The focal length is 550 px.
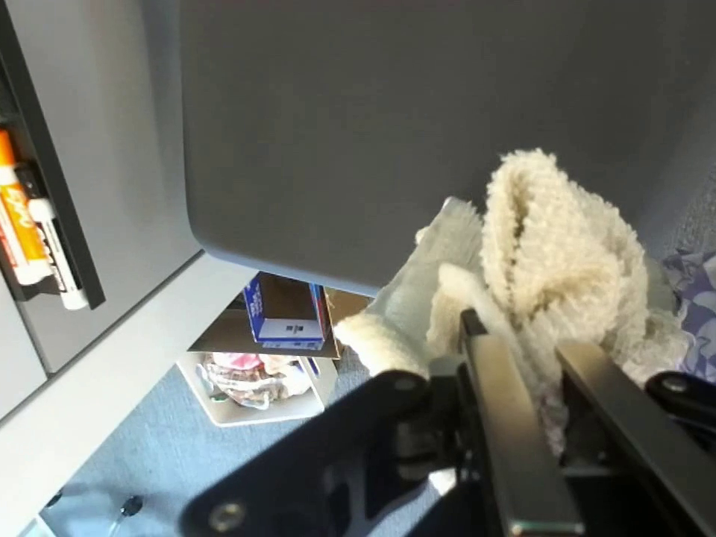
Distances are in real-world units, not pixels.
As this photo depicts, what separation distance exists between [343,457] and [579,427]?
57 mm

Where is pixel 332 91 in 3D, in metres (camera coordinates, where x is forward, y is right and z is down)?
(0.495, -0.022, -0.159)

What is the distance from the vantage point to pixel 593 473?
0.300 ft

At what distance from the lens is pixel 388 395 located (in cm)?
11.4

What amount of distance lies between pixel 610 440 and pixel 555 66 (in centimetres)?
39.7

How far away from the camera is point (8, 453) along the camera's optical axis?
51.4cm

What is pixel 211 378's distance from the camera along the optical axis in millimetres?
1696

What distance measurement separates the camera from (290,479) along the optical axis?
9.0 cm

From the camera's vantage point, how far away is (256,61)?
1.650ft

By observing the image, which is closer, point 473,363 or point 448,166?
point 473,363

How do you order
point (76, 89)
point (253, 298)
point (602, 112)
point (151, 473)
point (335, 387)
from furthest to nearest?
point (151, 473), point (335, 387), point (253, 298), point (76, 89), point (602, 112)

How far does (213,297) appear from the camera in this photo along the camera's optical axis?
0.791 meters

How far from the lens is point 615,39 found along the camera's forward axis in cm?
40.4

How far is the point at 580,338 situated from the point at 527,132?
35.8 cm

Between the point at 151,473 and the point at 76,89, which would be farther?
the point at 151,473

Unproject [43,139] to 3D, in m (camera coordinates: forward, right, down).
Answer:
(0.448, -0.242, -0.100)

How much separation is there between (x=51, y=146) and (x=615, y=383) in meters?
0.468
